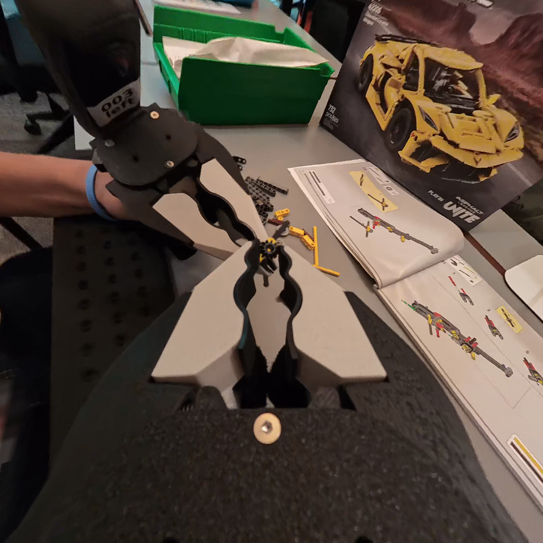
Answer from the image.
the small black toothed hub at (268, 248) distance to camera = 17 centimeters
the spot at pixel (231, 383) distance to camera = 7 centimeters
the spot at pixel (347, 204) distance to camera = 39 centimeters
